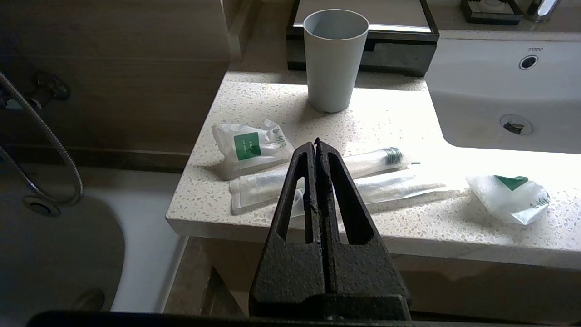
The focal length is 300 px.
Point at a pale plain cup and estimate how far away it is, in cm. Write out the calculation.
Pixel: (336, 27)
Edges: (306, 60), (360, 60)
Apparent span = 360 − 306 = 54 px
Physical span ≈ 6.5 cm
Depth = focal length × physical span / apparent span = 300 × 6.5 / 54 = 36.1 cm
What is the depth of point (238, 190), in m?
0.329
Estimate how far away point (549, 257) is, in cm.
28.3
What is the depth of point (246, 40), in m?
0.530
